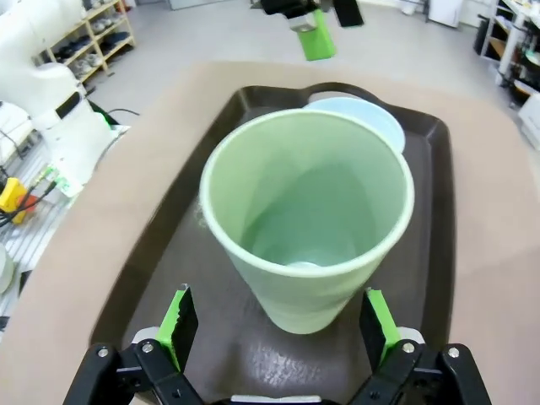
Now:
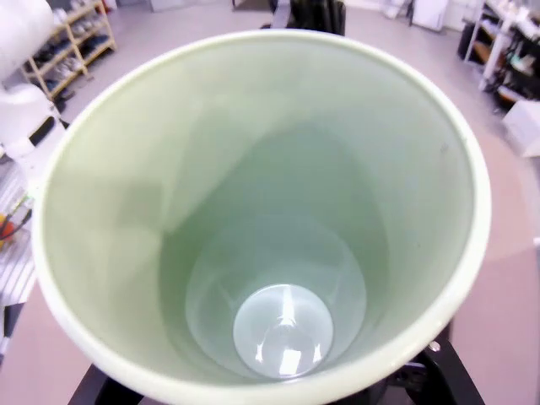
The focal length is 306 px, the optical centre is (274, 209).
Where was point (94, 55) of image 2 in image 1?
[113, 51]
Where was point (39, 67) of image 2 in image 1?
[59, 63]
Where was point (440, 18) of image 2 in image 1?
[456, 14]
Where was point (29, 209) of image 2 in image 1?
[53, 182]
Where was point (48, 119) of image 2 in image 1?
[74, 94]
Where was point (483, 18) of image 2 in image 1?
[497, 13]
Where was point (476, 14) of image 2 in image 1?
[491, 10]
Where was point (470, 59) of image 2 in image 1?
[486, 54]
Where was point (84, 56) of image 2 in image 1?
[104, 53]
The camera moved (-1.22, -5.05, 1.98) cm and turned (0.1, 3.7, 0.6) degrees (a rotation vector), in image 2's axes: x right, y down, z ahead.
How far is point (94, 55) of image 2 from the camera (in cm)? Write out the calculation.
Match in image 1: (113, 51)
Lens distortion: too large to triangulate
Depth by eye ≈ 234.2 cm
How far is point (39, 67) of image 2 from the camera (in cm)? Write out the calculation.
Match in image 1: (59, 63)
Lens distortion: too large to triangulate
Depth by eye ≈ 181.3 cm
